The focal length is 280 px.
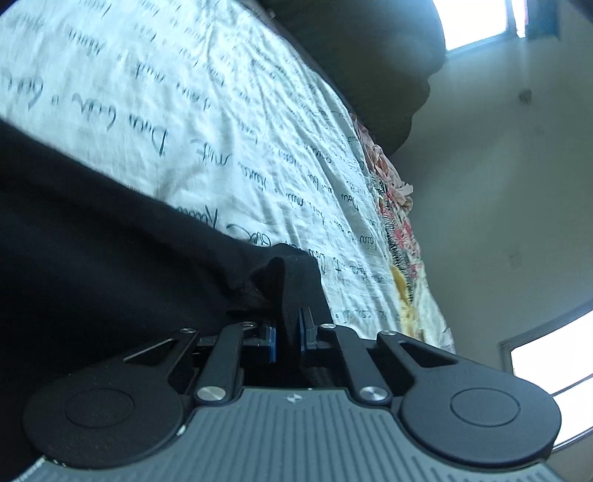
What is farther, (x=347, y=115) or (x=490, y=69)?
(x=490, y=69)

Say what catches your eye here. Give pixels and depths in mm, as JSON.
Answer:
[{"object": "bed", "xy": [185, 111], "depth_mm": 206}, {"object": "black pants", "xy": [93, 241], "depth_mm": 109}]

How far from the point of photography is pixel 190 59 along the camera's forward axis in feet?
0.77

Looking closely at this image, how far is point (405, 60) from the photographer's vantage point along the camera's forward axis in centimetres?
124.7

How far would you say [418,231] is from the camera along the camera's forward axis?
2.00m

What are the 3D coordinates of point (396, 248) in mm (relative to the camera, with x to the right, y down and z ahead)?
(369, -4, 952)

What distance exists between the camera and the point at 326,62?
1226 millimetres

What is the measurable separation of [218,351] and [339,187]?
419 mm

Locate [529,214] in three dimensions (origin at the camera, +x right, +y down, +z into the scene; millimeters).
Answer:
(1782, -262, 1505)

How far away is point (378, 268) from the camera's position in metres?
0.48

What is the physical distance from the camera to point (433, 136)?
1.97m

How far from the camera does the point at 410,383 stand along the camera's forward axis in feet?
0.22

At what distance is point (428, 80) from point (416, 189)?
891 millimetres

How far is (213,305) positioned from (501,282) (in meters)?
2.14

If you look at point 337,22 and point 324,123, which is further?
point 337,22

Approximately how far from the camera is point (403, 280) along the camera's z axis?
724 mm

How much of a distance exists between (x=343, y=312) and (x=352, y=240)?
0.16m

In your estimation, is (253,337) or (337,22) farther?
(337,22)
